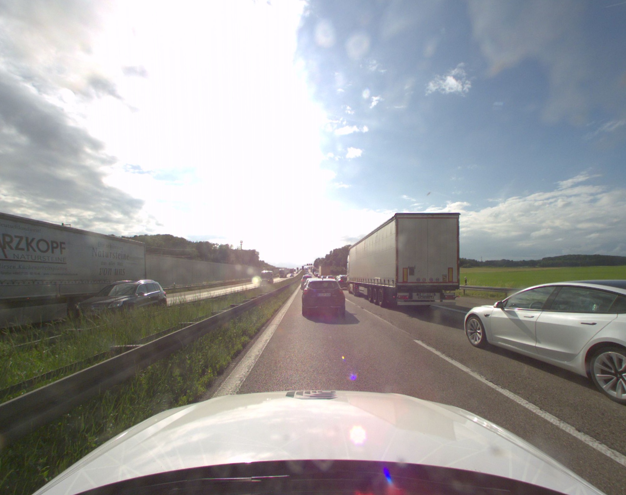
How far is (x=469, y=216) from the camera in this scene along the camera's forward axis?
12288 mm

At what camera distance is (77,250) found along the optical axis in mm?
13436

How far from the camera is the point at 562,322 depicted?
4353 mm

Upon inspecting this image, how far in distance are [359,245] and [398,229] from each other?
8736 millimetres

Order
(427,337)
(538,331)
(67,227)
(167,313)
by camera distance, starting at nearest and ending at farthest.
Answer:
(538,331)
(167,313)
(427,337)
(67,227)

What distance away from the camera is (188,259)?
63324mm

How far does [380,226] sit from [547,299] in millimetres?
10319

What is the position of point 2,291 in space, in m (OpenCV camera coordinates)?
(-10.25, 1.42, 9.77)

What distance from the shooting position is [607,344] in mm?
3755

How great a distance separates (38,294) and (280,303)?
9.90 m

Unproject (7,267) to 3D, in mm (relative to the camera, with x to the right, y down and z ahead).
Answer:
(-10319, 681, 10055)

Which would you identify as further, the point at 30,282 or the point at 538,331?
the point at 30,282

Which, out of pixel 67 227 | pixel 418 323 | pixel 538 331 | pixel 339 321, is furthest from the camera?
pixel 67 227

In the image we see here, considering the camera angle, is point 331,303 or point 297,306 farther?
point 297,306

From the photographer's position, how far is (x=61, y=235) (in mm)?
12560

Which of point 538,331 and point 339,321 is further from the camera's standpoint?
point 339,321

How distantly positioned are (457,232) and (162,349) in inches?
458

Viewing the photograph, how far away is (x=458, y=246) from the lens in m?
12.4

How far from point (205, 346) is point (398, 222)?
367 inches

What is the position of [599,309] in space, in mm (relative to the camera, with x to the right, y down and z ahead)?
(3869, 838, 4135)

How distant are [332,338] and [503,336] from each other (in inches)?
141

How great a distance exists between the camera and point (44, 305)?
39.2 feet

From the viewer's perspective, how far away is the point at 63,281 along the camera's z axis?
12471mm
